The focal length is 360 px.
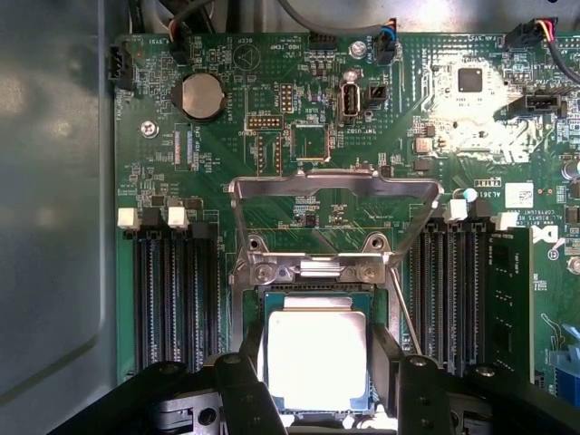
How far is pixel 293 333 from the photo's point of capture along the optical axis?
6.03 inches

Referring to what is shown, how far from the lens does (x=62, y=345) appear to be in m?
0.127

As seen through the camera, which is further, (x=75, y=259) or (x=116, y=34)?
(x=116, y=34)

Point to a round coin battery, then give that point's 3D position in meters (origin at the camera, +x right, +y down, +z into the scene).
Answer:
[201, 95], at (-0.039, -0.056, 0.158)

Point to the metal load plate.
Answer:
[335, 186]

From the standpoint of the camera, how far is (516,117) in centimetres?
16.4

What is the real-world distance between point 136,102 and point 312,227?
9.9 cm

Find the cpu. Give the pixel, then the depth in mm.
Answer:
[317,358], 153 mm

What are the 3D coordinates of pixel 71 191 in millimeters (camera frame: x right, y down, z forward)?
(-83, -11, 134)

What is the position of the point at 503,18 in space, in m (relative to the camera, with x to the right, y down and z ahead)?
(0.107, -0.102, 0.177)

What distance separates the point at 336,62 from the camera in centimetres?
16.3

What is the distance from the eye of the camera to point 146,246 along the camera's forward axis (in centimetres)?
15.6

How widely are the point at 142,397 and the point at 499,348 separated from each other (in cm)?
14.1

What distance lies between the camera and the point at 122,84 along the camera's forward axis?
158 mm

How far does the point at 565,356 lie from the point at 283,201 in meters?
0.145

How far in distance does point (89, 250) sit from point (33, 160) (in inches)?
1.80

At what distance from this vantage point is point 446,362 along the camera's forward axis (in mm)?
160

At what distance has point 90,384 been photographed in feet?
0.475

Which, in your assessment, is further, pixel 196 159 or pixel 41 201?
pixel 196 159
